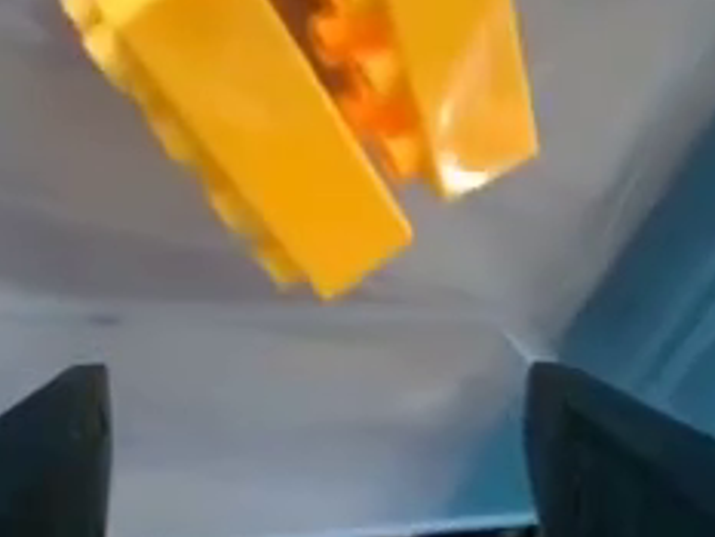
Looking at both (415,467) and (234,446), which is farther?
(415,467)

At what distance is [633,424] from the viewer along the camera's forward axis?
93mm

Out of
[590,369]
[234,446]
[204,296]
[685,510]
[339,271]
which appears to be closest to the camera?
[685,510]

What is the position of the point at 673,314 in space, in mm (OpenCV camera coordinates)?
(75, 11, 251)

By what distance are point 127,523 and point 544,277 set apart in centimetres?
11.5

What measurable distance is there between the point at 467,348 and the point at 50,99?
126 mm

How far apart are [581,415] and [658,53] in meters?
0.146

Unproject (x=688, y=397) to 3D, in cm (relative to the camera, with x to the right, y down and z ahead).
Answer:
(7.7, 3.0, 24.6)

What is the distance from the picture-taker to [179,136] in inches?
5.61

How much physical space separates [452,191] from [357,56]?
0.029 meters

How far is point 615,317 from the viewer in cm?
25.7

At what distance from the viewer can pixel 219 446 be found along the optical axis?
0.755ft

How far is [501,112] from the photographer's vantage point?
0.531 feet

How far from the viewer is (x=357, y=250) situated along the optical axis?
164 mm

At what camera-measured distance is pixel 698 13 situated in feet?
0.721

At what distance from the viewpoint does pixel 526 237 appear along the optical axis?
23.6 centimetres

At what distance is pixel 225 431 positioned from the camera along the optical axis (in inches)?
8.97

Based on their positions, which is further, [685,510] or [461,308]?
[461,308]

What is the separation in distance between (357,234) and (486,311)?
0.089 meters

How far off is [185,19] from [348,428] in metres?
0.139

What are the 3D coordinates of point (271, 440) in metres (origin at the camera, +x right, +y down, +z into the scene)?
(-0.021, 0.041, 0.237)

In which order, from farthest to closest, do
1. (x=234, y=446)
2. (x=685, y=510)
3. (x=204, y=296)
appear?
(x=234, y=446) → (x=204, y=296) → (x=685, y=510)

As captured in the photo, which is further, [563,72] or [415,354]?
[415,354]
